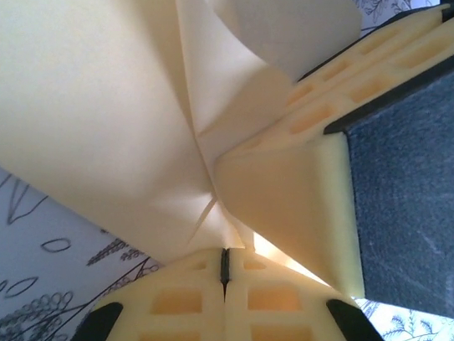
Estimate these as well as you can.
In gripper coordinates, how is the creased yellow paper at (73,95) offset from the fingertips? 3.1 centimeters left, 5.2 centimeters up and 0.5 centimeters back.
